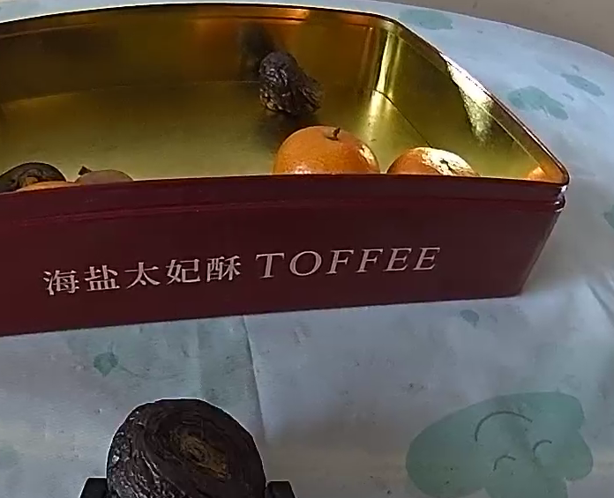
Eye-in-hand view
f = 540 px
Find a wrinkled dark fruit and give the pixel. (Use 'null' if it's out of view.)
<185, 491>
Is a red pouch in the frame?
No
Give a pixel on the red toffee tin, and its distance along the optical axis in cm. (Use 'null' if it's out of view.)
<210, 273>, 15.5cm
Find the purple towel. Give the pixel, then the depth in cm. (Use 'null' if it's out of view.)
null
